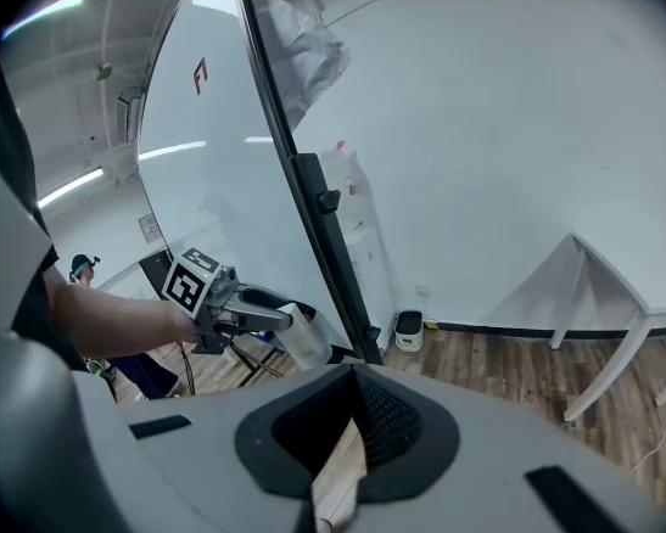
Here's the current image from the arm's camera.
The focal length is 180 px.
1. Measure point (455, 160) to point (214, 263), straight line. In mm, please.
1023 mm or so.
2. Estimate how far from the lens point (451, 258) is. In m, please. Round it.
Estimated at 0.94 m.
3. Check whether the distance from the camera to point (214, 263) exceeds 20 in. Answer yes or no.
No
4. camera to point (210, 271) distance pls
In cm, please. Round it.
It's 24 cm away.
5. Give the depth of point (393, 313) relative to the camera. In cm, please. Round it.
Depth: 131 cm.
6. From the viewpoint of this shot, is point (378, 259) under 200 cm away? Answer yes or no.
Yes
